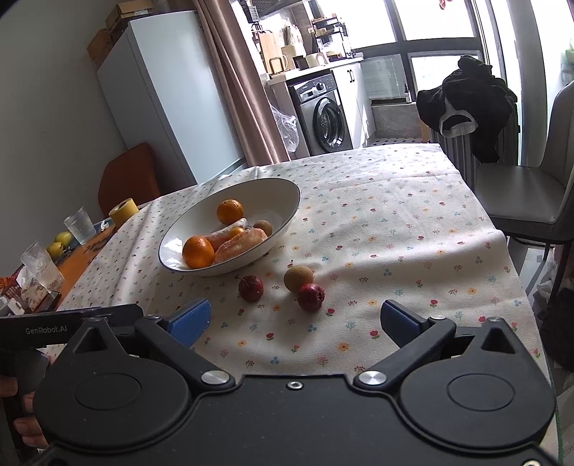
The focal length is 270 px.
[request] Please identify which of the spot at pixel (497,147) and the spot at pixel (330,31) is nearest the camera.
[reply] spot at pixel (497,147)
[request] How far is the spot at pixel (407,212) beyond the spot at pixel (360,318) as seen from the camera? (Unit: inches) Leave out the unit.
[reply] 3.4
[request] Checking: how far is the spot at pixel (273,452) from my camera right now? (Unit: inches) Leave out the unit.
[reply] 1.4
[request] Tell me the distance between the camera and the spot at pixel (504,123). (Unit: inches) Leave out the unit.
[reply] 28.3
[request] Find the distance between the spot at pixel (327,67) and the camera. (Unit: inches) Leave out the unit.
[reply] 66.9
